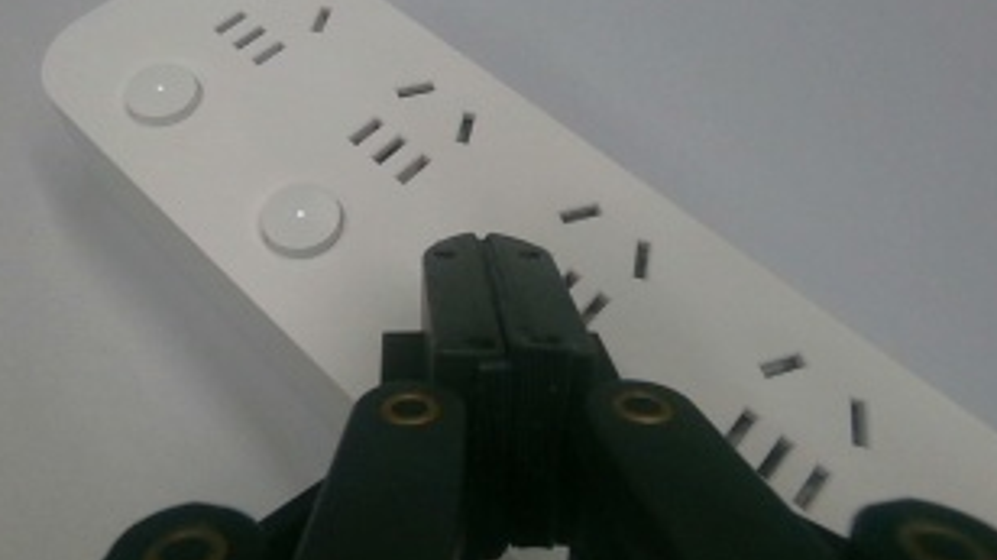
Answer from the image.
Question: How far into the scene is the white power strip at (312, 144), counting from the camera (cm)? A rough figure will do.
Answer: Looks like 14 cm.

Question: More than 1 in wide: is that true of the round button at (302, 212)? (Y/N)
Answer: N

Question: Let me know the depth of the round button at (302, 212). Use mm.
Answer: Around 127 mm.

